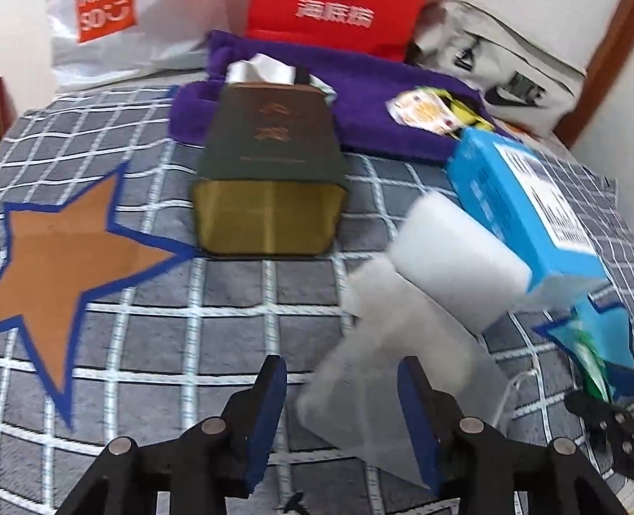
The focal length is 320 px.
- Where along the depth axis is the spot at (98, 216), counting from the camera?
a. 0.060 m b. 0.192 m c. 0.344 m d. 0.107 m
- b.
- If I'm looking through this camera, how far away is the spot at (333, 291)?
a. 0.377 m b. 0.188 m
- b.
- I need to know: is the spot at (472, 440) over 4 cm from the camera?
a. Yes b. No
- a.
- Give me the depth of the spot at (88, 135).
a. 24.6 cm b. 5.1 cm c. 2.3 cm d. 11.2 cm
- a.
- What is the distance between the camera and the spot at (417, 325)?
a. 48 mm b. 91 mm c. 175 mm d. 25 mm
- c.
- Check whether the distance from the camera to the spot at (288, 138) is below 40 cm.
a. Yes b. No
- a.
